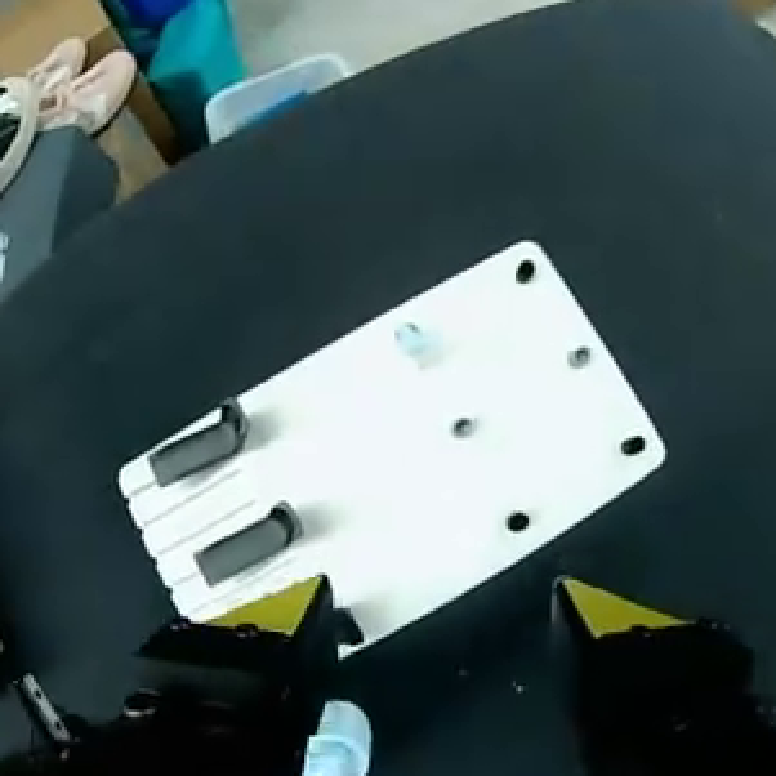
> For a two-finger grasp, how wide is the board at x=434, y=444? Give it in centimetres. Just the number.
16.0
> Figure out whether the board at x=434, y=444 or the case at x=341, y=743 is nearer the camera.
case
